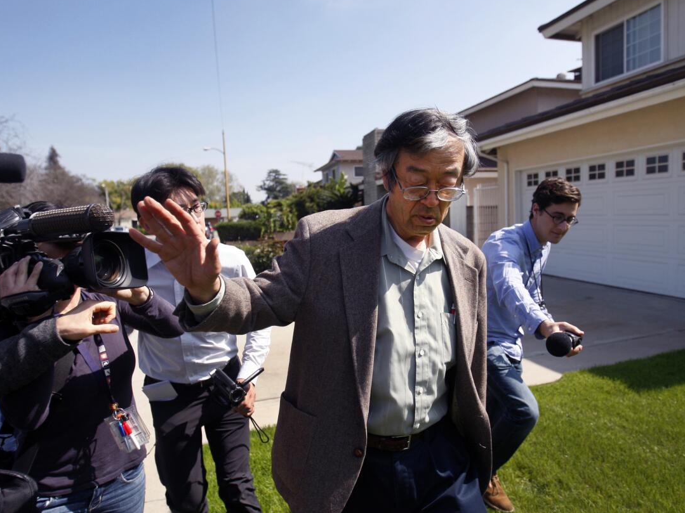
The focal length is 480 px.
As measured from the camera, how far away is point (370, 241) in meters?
1.78

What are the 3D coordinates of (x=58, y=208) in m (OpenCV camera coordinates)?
(-0.88, -0.15, 1.46)

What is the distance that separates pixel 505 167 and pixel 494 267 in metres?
9.70

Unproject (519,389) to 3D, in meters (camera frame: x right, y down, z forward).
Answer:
(1.00, 0.75, 2.75)

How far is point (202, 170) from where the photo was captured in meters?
77.3

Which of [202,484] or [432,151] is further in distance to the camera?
[202,484]

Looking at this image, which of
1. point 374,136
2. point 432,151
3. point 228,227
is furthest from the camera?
point 228,227

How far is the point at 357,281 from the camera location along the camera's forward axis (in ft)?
5.53

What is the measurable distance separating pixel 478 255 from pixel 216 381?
1.38 m

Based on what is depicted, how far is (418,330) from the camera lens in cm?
179

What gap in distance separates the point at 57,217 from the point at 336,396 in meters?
1.03

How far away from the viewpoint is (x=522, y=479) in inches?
127

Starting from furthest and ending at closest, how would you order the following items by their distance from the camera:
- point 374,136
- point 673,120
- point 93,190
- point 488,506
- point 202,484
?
point 93,190
point 374,136
point 673,120
point 488,506
point 202,484

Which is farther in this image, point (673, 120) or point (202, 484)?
point (673, 120)

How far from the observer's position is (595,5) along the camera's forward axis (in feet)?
36.6

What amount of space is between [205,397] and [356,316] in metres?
1.27

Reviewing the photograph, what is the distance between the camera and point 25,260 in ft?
4.64

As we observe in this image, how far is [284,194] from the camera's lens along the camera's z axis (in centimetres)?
7790

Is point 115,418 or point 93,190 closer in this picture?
point 115,418

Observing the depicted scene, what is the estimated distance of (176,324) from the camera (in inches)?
81.9

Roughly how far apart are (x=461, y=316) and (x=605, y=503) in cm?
197

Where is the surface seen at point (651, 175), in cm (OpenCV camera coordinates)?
(527, -137, 842)

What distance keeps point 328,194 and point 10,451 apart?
16.6 m
